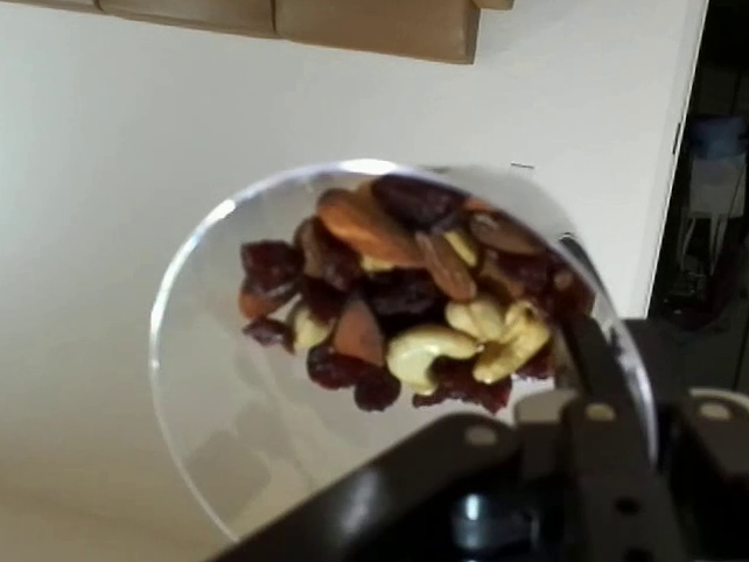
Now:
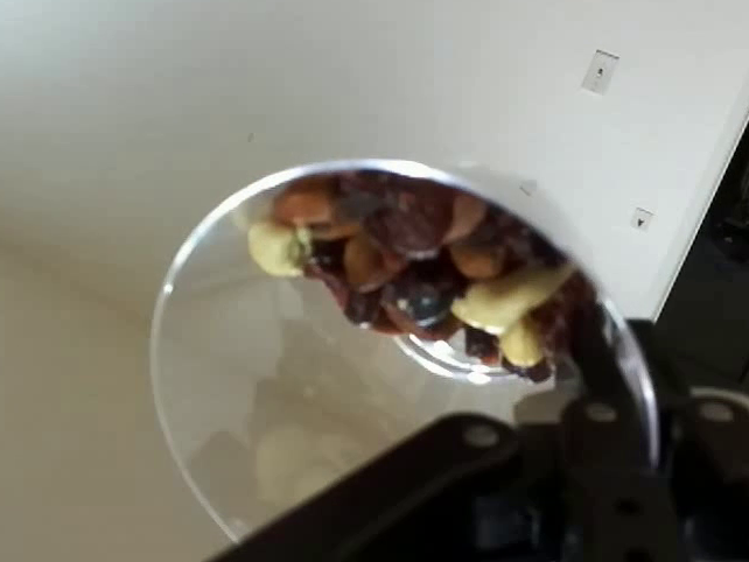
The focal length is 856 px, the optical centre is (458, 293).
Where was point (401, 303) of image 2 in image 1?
moved
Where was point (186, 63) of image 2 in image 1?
[113, 254]
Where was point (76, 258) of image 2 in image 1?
[31, 470]
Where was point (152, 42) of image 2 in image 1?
[76, 240]
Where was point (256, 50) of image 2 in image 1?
[181, 228]
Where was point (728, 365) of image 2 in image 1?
hidden
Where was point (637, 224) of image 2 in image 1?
hidden
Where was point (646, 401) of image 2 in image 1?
on the gripper
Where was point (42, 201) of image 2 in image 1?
out of view
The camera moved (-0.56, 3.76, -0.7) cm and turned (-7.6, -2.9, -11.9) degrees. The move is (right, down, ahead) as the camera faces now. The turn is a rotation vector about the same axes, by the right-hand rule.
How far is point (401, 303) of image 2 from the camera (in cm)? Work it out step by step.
In image 1: it moved, so can't triangulate
Depth ≈ 17.1 cm
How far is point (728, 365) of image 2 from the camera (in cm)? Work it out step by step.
In image 1: hidden, so can't triangulate
Depth ≈ 434.5 cm
